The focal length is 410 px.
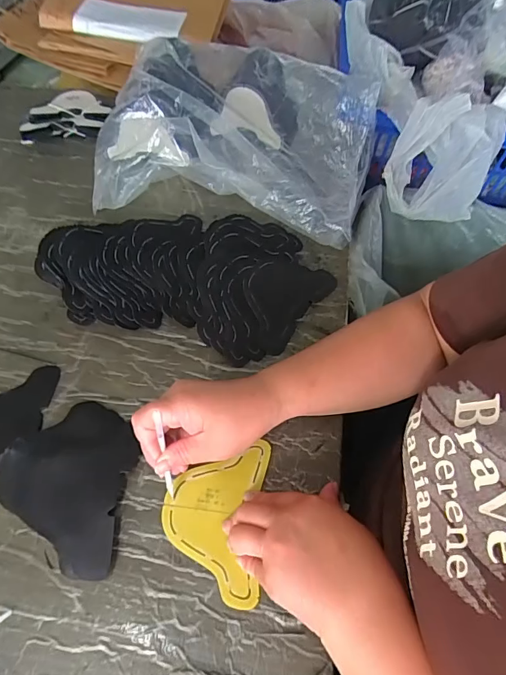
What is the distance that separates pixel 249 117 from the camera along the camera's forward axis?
24.17 inches

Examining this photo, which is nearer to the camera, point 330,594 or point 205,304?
point 330,594

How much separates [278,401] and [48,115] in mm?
632

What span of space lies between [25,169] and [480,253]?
0.831 m

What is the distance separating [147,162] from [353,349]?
0.392m

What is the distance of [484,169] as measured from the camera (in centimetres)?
63.4

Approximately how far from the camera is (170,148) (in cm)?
55.1

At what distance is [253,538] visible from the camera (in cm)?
31.5

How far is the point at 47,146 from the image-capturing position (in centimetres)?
66.1

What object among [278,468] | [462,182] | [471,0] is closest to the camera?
[278,468]

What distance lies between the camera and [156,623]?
33.1cm

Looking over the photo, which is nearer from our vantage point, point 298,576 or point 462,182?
point 298,576

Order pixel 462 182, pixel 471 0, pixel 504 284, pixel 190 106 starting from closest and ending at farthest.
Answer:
pixel 504 284, pixel 190 106, pixel 462 182, pixel 471 0

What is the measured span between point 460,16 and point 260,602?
93.8cm

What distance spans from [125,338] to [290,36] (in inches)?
31.92

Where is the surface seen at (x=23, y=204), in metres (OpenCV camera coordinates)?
(-0.339, -0.196, 0.593)

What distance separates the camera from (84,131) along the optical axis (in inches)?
26.57

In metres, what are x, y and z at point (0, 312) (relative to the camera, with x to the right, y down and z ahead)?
(-0.311, -0.031, 0.494)

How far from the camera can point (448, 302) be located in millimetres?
362

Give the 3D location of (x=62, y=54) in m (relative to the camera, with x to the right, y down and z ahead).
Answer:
(-0.354, -0.523, 0.745)

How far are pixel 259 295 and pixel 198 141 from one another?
24.5 centimetres

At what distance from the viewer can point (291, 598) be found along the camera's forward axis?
0.931 feet
